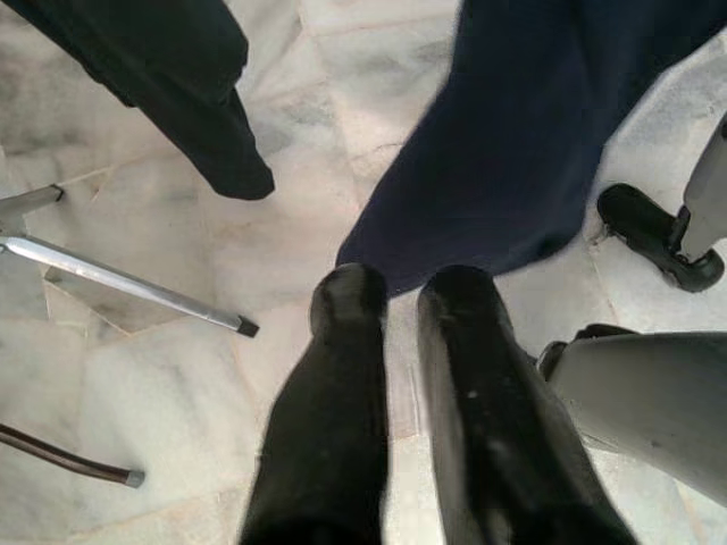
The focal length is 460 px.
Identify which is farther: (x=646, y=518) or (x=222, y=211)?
(x=222, y=211)

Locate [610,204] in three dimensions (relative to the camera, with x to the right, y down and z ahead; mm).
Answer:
(360, -101, 663)

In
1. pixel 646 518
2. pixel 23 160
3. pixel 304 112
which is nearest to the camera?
pixel 646 518

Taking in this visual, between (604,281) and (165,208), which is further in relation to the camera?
(165,208)

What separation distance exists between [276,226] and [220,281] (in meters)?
0.14

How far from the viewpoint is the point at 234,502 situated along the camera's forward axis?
2.433 ft

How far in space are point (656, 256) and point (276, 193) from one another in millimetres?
590

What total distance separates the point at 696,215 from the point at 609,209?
0.16m

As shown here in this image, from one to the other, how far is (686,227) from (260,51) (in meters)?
0.73

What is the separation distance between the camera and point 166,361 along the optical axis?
79.3cm

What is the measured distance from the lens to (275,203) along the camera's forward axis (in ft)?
2.56

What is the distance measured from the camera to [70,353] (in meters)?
0.84

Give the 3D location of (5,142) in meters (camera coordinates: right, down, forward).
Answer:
(-0.751, -0.275, 0.937)

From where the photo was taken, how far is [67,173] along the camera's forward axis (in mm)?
889

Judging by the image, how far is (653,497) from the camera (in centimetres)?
61.7

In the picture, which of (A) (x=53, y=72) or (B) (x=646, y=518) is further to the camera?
(A) (x=53, y=72)

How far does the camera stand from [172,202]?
825mm

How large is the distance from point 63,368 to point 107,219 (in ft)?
0.95

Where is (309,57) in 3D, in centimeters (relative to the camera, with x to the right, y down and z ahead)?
(-9.8, -38.4, 80.0)

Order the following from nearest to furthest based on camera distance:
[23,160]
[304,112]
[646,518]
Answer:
[646,518]
[304,112]
[23,160]

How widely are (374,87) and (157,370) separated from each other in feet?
2.03

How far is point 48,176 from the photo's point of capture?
0.90 meters

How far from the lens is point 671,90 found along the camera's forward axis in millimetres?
693
